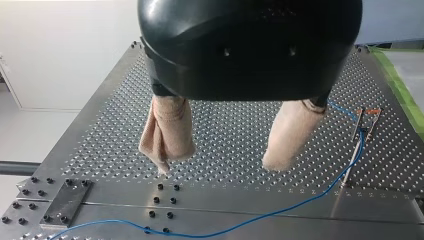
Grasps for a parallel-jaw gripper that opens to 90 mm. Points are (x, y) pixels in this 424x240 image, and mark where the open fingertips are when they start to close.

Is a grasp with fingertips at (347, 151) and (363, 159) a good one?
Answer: Yes

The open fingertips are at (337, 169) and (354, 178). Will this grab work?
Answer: No

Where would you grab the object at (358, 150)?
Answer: [[347, 149], [365, 158]]

